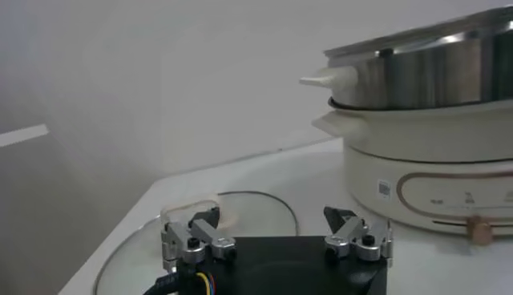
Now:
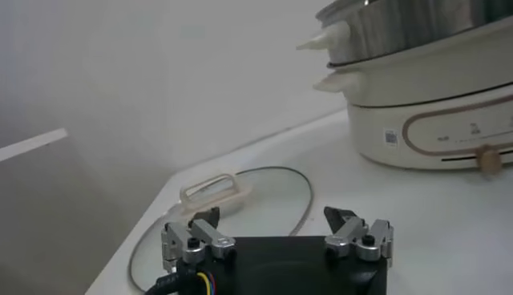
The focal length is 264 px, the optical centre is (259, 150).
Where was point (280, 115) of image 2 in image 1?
[273, 135]
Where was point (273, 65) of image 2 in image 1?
[273, 85]
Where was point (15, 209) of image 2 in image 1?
out of view
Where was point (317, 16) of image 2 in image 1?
[325, 53]
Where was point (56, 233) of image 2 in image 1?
[20, 227]
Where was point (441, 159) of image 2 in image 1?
[431, 221]
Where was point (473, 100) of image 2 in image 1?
[471, 170]
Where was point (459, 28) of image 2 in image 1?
[467, 99]
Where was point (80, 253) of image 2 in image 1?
[44, 251]
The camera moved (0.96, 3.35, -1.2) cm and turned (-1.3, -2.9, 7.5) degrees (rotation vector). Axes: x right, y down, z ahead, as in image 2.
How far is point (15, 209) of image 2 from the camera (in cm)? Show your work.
Same point in image 1: out of view, so can't triangulate
Depth ≈ 76.6 cm
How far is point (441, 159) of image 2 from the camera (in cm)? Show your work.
Same point in image 1: (431, 221)
Lens distortion: small
Without the rotation = (431, 221) rotated by (1.3, 2.9, -7.5) degrees = (458, 192)
Shift in y = 192 − 159 = 33 px
Pixels from centre = 192 − 150 = 42 px
Depth = (focal length × move down − pixels from centre × move ahead) / shift = (264 × 3.35 − 42 × (-1.2)) / 33 = (884.4 − (-50.4)) / 33 = 934.8 / 33 = 28.3 cm
